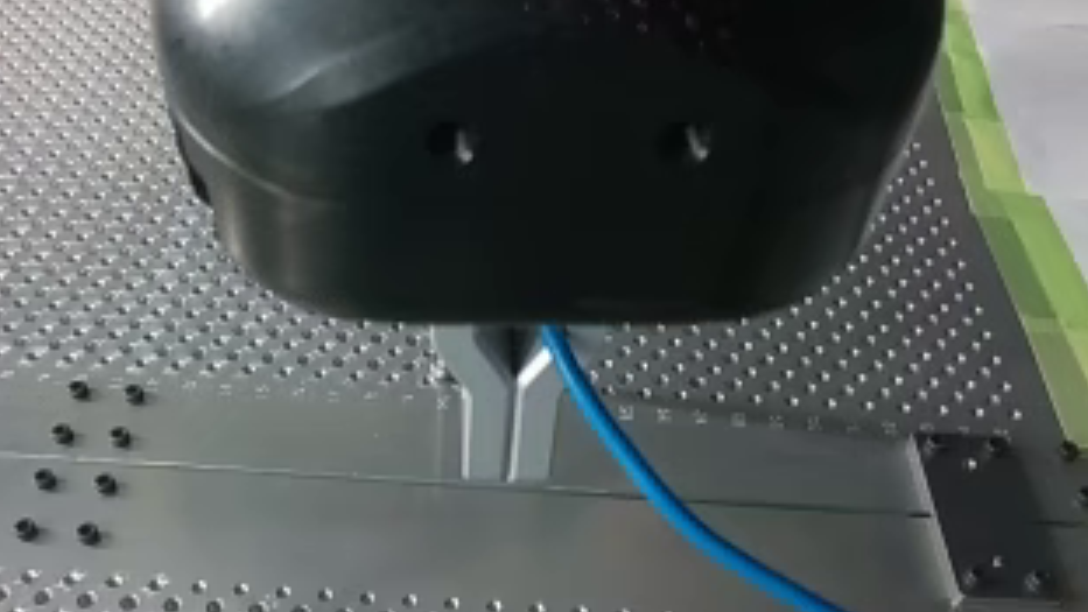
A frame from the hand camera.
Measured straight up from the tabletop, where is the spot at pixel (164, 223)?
approximately 0 cm

